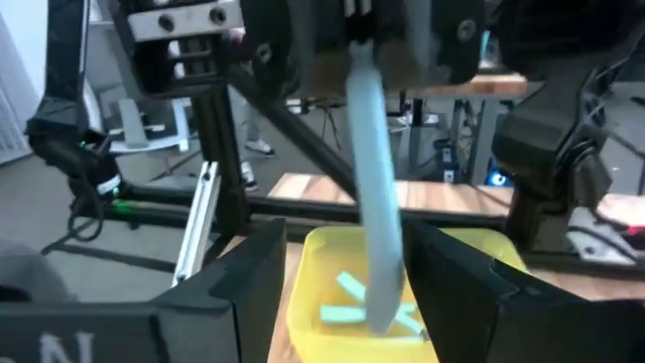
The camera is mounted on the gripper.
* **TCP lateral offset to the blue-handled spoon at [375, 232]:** Right 0.5 cm
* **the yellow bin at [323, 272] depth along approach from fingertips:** 17.8 cm
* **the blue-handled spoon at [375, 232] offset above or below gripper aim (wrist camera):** Up 0.9 cm
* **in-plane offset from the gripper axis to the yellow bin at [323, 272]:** Left 0.8 cm; down 14.8 cm
